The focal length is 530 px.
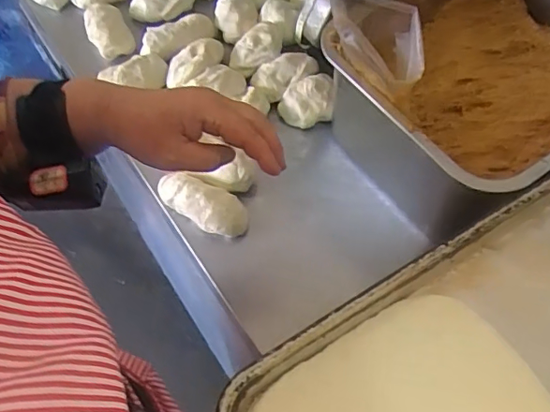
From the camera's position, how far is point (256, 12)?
0.733 metres

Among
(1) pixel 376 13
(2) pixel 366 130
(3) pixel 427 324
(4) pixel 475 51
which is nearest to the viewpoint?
(3) pixel 427 324

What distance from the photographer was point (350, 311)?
34.9 centimetres

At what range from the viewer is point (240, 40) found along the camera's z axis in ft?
2.275

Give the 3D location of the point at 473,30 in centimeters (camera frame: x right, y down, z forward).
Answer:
(24.0, -21.2, 63.6)

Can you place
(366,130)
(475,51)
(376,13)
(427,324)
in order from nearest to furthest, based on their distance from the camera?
(427,324), (376,13), (366,130), (475,51)

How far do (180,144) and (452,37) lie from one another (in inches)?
16.22

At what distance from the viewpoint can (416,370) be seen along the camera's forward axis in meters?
0.348

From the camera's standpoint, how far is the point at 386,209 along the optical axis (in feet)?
2.042

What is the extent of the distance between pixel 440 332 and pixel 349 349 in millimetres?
64

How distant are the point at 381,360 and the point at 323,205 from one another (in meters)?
0.292

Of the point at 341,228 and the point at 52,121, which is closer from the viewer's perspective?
the point at 52,121

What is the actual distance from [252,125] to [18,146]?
0.576 feet

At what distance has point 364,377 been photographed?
0.348 meters

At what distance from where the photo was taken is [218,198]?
0.584 metres

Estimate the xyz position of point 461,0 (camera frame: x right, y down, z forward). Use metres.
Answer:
(0.231, -0.255, 0.653)

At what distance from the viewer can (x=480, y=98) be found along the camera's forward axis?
0.597 metres

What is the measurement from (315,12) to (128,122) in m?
0.372

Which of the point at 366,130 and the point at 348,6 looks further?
the point at 366,130

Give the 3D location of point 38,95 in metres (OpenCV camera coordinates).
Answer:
(-0.175, -0.081, 0.389)

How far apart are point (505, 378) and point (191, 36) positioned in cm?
56.2

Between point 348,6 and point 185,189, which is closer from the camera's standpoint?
point 348,6

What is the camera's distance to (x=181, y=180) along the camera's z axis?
1.936 ft
